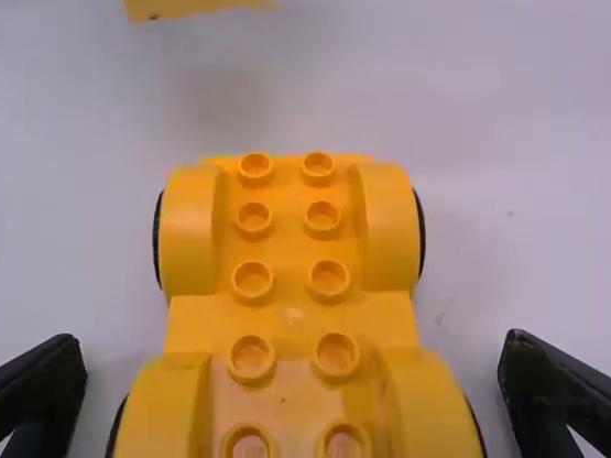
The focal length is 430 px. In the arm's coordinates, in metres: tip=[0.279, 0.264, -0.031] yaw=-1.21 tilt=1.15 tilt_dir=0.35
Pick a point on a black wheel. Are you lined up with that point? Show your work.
Black wheel: at (155, 249)
Spot straight below the gripper: (290, 357)
Error right in the picture ≈ -0.031 m
Error up in the picture ≈ 0.020 m
Picture right, in the arm's axes = (cos(yaw), sin(yaw)) = (cos(-1.21), sin(-1.21)) = (0.353, -0.936)
Picture up, in the arm's axes = (-sin(yaw), cos(yaw)) = (0.936, 0.353)
Move = error right × picture right + error up × picture up = -0.031 × (0.353, -0.936) + 0.020 × (0.936, 0.353) = (0.008, 0.036) m
Goal = tip + move = (0.279, 0.264) + (0.008, 0.036) = (0.287, 0.300) m
Length of the move = √(0.008² + 0.036²) = 0.037 m
Lined up (within 0.02 m)? 0.037 ≥ 0.02, so no
